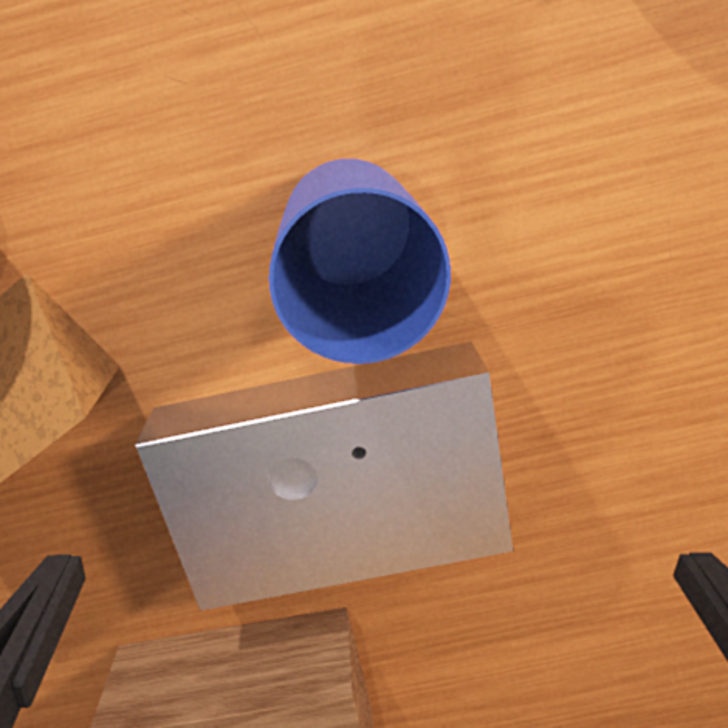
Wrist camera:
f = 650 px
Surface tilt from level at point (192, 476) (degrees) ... 0 deg
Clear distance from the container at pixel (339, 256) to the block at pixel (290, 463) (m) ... 0.04 metres
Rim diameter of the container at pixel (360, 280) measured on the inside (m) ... 0.06 metres
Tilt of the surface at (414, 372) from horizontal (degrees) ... 90 deg
